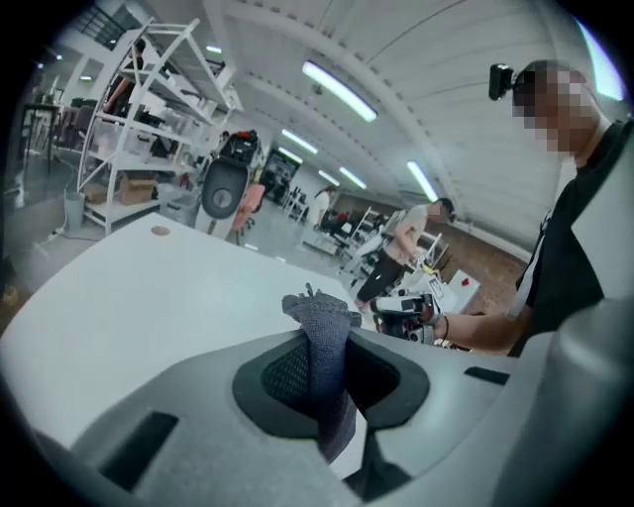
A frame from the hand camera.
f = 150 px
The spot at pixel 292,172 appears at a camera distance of 525 cm.
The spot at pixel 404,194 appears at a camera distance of 429 cm.
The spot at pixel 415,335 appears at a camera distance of 26 cm.
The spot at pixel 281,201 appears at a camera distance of 546 cm.
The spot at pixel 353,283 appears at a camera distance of 340 cm.
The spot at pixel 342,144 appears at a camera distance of 390 cm.
